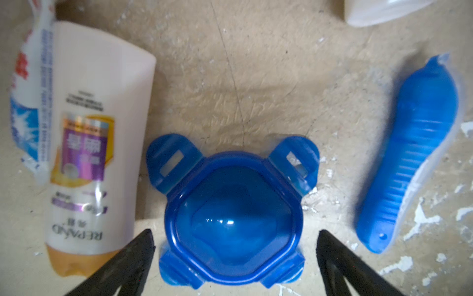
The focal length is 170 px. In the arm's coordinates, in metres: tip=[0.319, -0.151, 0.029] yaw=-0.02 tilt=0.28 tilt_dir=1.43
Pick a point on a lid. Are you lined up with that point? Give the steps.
Lid: at (233, 218)
Going straight down, the gripper lands at: (234, 227)
Error right in the image ≈ 0.000 m
Error up in the image ≈ 0.006 m
Image right, in the arm's axes = (cos(yaw), sin(yaw)) = (cos(-0.02), sin(-0.02)) = (1.000, -0.020)
Image up, in the arm's axes = (-sin(yaw), cos(yaw)) = (0.020, 1.000)
Move = error right × image right + error up × image up = 0.000 × (1.000, -0.020) + 0.006 × (0.020, 1.000) = (0.000, 0.006) m
Target = tip + move = (0.319, -0.151) + (0.000, 0.006) = (0.319, -0.145) m
Length of the move = √(0.000² + 0.006²) = 0.006 m
Lined up (within 0.02 m)? 0.006 < 0.02, so yes
